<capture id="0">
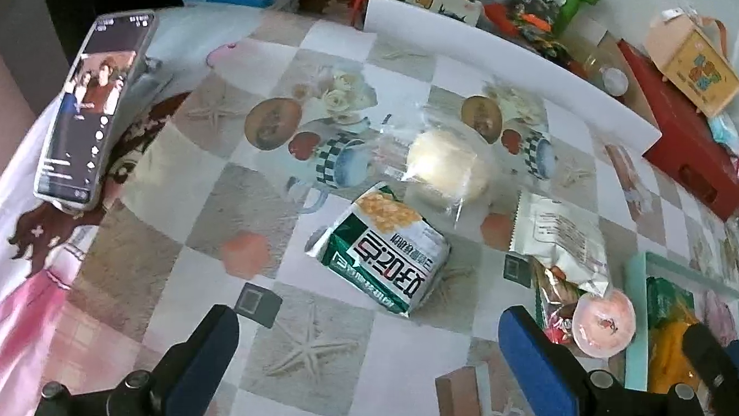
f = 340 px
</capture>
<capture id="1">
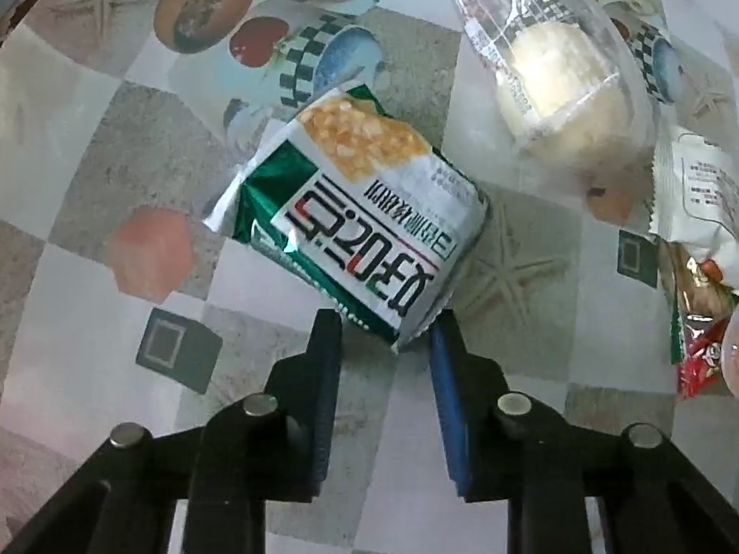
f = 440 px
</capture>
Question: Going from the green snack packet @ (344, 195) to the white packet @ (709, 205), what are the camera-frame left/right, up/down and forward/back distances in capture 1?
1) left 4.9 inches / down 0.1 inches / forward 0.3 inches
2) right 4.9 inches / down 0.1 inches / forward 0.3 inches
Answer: 2)

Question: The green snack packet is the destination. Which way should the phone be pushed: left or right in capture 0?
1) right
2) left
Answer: 1)

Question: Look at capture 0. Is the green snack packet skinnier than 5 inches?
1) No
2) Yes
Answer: 2)

